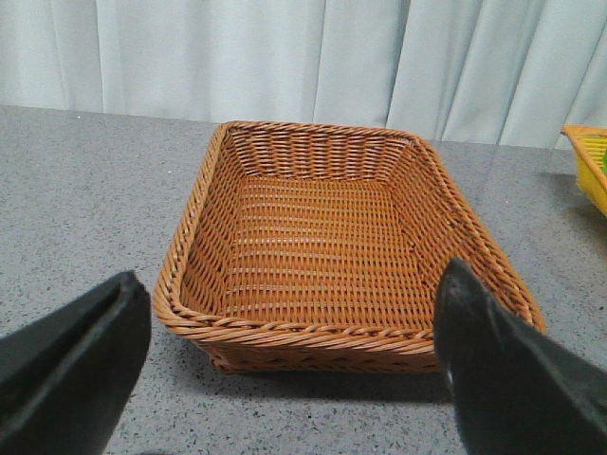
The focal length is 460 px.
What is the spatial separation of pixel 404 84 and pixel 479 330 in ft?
2.09

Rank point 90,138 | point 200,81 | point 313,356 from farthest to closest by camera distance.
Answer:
1. point 200,81
2. point 90,138
3. point 313,356

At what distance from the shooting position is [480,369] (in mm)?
87

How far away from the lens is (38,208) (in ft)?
1.52

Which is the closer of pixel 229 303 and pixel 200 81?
pixel 229 303

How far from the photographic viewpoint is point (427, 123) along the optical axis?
0.72 metres

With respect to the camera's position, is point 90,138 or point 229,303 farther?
point 90,138

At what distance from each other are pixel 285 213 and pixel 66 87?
0.42 meters

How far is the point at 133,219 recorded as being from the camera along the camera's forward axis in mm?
460

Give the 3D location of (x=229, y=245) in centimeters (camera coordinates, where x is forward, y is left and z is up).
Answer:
(41.1, 6.6, -3.5)

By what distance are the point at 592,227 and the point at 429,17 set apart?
0.34 metres

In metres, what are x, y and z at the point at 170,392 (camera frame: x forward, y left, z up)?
(0.294, 0.084, -0.117)

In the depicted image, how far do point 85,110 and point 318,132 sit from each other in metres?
0.38

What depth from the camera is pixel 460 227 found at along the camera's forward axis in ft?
1.28

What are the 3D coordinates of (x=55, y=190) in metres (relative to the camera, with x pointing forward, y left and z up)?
(0.496, 0.263, 0.017)

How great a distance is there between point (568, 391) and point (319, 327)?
203 millimetres

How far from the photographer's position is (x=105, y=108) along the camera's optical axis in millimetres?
693

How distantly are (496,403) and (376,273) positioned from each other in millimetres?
324

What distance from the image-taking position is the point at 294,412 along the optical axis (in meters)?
0.29

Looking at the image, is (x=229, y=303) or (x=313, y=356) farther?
(x=229, y=303)

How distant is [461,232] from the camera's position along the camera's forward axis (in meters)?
0.39

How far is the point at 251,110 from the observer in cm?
70.9

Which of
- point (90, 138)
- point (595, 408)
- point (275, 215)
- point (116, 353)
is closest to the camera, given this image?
point (595, 408)
